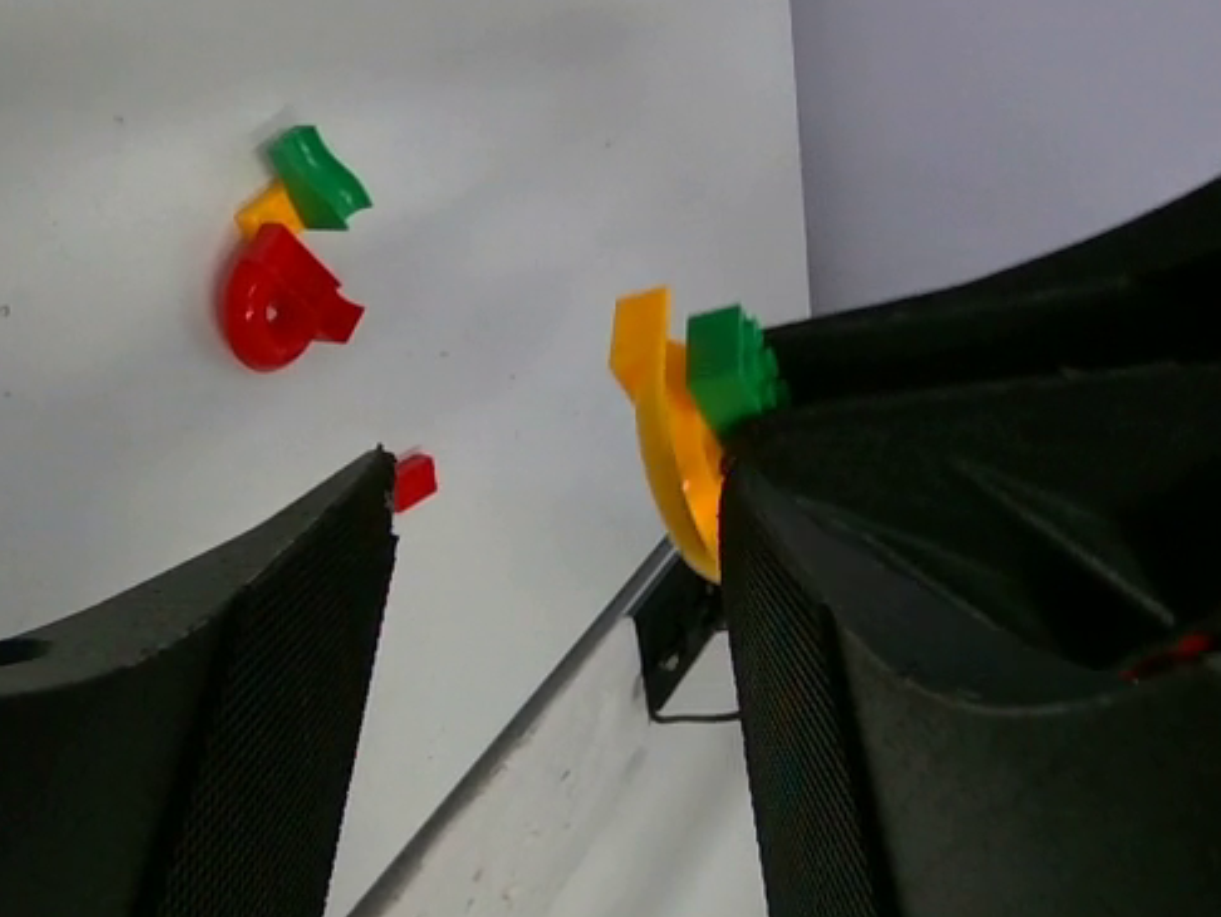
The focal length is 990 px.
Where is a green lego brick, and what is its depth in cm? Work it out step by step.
Pixel: (325, 192)
Edge pixels: (276, 137), (346, 219)
Size in pixels = sqrt((346 - 276)^2 + (219 - 137)^2) = 108 px
Physical size ≈ 3.4 cm
Depth = focal length * physical size / size in pixels = 990 * 3.4 / 108 = 31.2 cm
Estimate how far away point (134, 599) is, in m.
0.090
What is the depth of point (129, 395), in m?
0.295
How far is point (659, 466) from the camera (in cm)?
15.4
